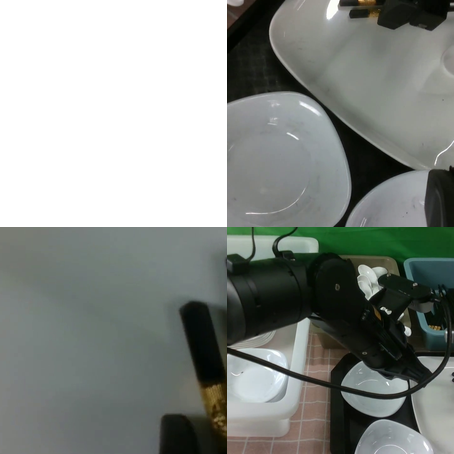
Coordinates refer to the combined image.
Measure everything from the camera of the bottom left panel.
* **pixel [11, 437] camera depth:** 12.5cm.
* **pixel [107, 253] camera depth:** 10.6cm.
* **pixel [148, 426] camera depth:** 12.2cm.
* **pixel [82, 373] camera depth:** 11.7cm.
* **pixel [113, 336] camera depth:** 11.3cm.
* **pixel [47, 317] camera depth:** 11.2cm.
